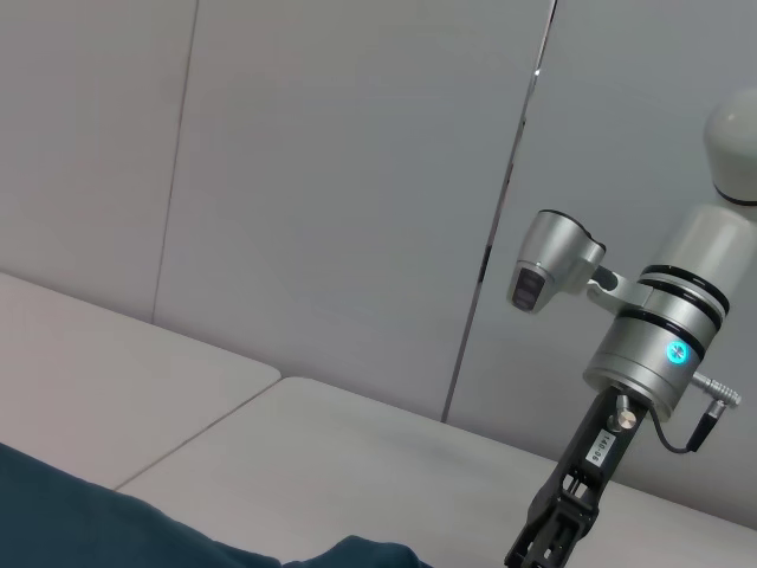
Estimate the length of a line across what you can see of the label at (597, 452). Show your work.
True size ≈ 2.2 cm
Edges: (592, 463), (608, 433)
Size in the image = sqrt((608 - 592)^2 + (463 - 433)^2) = 34 px
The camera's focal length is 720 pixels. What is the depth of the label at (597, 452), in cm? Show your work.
Depth = focal length * true size / size in the image = 720 * 2.2 / 34 = 46.6 cm
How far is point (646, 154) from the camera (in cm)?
71.4
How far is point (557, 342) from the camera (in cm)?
77.4
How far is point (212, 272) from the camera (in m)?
0.877
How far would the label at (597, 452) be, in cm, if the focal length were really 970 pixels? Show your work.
Depth = focal length * true size / size in the image = 970 * 2.2 / 34 = 62.8 cm
